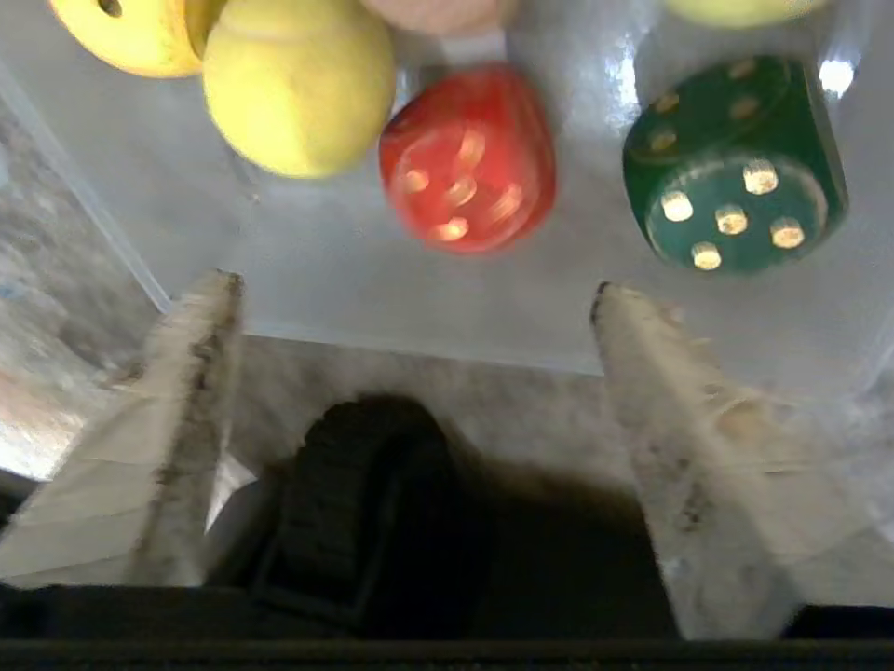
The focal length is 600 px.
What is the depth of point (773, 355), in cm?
26.7
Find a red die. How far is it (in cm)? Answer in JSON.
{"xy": [466, 158], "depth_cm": 18.5}
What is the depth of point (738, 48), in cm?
18.3
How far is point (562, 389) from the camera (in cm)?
33.7
